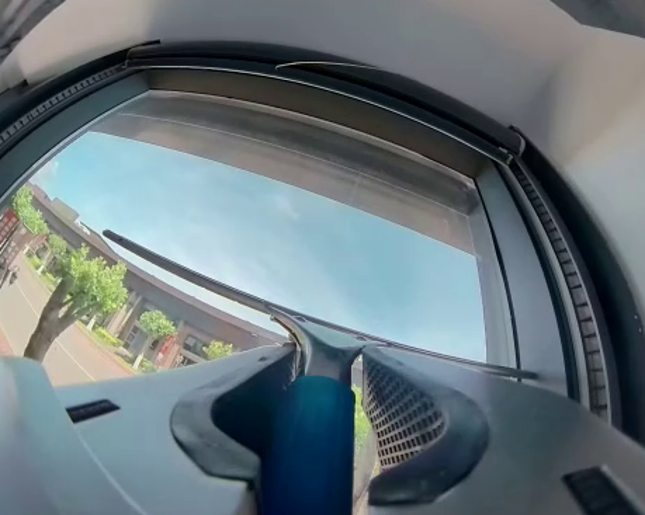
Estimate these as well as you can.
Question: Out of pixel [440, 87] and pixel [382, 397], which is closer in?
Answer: pixel [382, 397]

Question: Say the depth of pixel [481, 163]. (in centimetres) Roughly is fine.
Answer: 29

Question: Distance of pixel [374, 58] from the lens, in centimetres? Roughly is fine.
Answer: 24

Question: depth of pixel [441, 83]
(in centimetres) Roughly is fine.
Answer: 24

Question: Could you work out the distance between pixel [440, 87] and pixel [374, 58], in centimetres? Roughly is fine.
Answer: 11

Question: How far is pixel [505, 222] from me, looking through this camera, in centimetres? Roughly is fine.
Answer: 23

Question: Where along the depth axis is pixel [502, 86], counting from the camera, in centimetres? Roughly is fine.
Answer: 21

